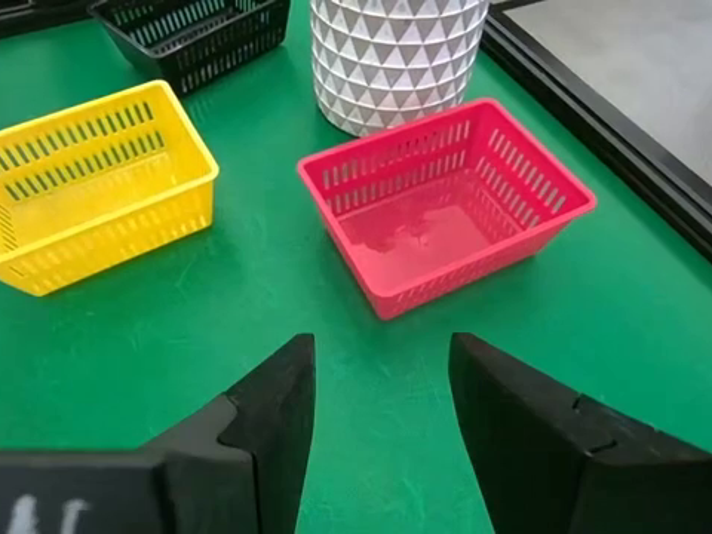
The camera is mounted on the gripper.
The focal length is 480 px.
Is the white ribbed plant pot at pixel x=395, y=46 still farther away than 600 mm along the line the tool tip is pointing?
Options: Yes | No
No
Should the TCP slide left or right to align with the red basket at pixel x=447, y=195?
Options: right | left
right
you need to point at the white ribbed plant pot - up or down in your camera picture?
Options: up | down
up
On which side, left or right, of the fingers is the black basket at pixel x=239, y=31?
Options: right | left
left
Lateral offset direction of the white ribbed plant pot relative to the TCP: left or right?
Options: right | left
right
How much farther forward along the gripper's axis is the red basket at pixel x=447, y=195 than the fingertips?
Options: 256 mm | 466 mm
256 mm
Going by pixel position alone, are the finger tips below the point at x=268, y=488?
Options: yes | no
no
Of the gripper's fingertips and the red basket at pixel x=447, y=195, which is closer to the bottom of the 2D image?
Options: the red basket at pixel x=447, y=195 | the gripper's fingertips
the gripper's fingertips
